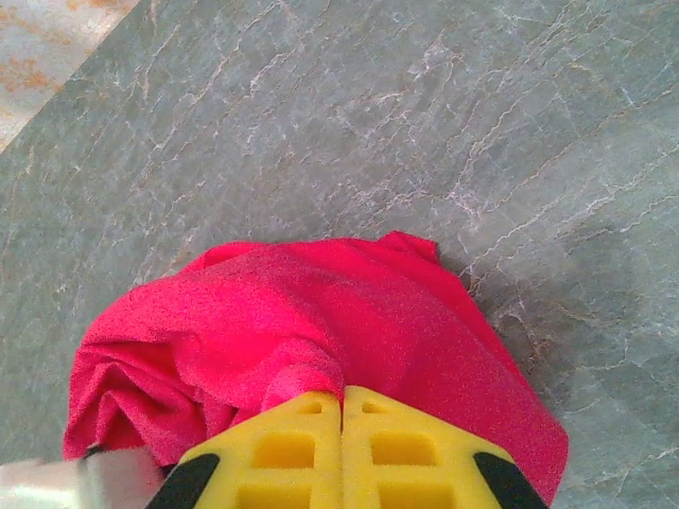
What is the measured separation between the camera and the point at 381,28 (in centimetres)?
26.2

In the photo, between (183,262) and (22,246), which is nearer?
(183,262)

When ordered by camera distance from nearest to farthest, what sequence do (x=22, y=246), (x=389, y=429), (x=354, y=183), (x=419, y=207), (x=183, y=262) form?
1. (x=389, y=429)
2. (x=419, y=207)
3. (x=354, y=183)
4. (x=183, y=262)
5. (x=22, y=246)

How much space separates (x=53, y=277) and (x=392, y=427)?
1.757ft

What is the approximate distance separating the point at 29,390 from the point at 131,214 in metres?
0.304

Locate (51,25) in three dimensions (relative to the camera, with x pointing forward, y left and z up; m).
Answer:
(0.397, 0.283, 0.218)

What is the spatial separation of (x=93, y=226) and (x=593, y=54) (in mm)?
457

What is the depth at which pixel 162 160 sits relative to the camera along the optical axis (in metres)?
0.374

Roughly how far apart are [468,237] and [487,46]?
0.107m

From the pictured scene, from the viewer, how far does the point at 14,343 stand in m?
0.533

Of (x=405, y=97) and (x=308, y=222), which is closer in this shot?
(x=405, y=97)

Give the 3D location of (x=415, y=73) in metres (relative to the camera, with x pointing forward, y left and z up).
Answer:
(0.251, -0.043, 0.108)

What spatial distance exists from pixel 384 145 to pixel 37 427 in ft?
1.795

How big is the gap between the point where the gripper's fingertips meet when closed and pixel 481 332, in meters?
0.131

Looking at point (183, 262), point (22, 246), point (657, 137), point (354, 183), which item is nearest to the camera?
point (657, 137)

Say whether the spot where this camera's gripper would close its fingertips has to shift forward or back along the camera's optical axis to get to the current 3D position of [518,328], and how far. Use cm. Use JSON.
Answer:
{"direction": "forward", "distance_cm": 12.9}

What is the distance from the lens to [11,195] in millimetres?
534

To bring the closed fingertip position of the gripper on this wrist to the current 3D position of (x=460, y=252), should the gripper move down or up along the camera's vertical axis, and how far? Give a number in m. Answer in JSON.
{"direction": "up", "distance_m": 0.034}

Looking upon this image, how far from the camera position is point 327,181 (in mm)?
284

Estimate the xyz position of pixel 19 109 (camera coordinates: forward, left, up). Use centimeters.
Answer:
(48.6, 38.4, 16.7)

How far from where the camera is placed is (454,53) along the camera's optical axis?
9.41 inches

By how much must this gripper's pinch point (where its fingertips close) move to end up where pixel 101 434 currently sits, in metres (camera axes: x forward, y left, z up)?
(0.079, 0.102, -0.042)

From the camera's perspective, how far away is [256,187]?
12.49 inches

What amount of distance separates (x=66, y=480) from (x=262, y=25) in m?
0.305

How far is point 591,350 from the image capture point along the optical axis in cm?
20.5

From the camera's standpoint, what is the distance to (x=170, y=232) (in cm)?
37.0

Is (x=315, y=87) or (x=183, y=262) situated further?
(x=183, y=262)
